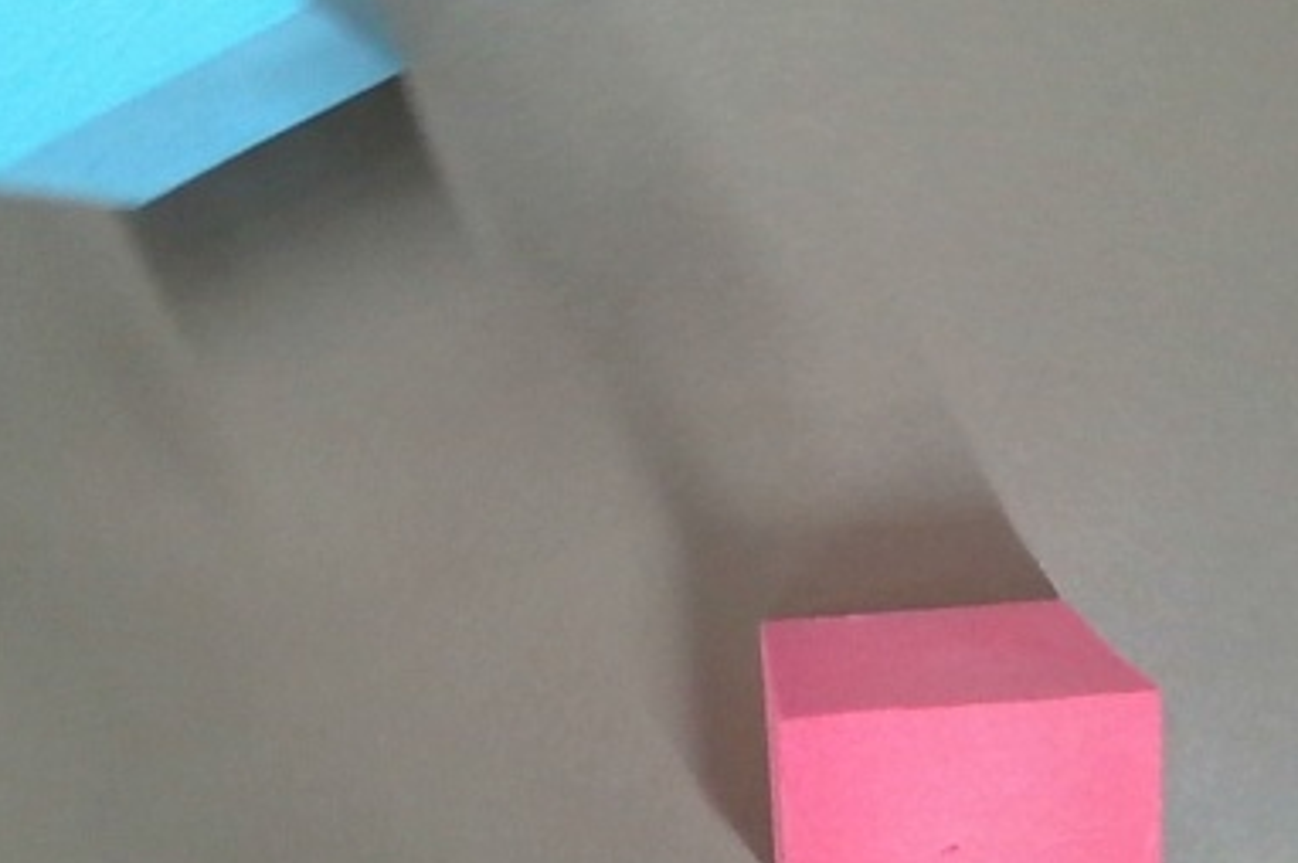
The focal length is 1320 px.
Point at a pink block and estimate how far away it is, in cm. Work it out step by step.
Position in the image: (963, 752)
Endpoints: (777, 833), (1161, 808)
Apparent span = sqrt((1161 - 777)**2 + (833 - 808)**2) = 385 px
Actual span ~ 6.3 cm
Distance = focal length * actual span / apparent span = 1320 * 6.3 / 385 = 21.6 cm
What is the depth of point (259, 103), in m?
0.227
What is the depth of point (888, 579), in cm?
26.8
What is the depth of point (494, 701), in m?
0.275
